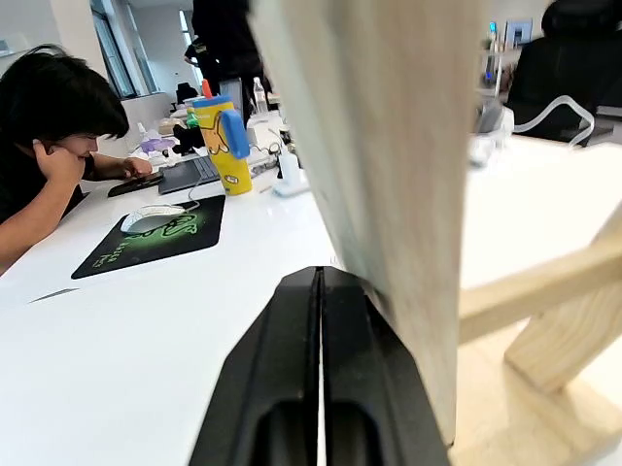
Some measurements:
Question: Compute the norm of the vector from the surface at (80, 281) to the surface at (216, 231).
(A) 22 centimetres
(B) 16 centimetres
Answer: A

Question: Estimate the distance that separates the surface at (494, 409) and the surface at (155, 382).
(A) 14 centimetres
(B) 119 centimetres
(C) 58 centimetres
(D) 28 centimetres
Answer: D

Question: Work out whether the surface at (494, 409) or the surface at (216, 231) is the more distant one.
(A) the surface at (494, 409)
(B) the surface at (216, 231)
Answer: B

